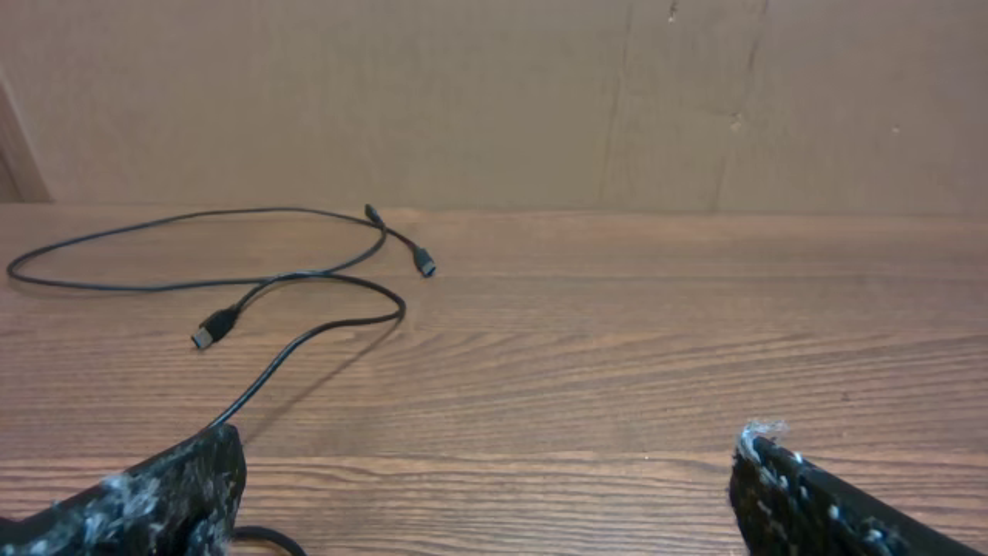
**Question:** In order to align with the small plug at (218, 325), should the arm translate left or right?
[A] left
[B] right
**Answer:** [A] left

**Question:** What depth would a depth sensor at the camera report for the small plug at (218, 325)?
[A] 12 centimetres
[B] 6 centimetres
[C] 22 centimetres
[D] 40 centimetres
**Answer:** [D] 40 centimetres

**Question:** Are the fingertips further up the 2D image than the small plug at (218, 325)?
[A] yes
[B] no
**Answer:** [B] no

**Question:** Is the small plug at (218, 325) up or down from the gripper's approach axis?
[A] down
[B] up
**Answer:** [A] down

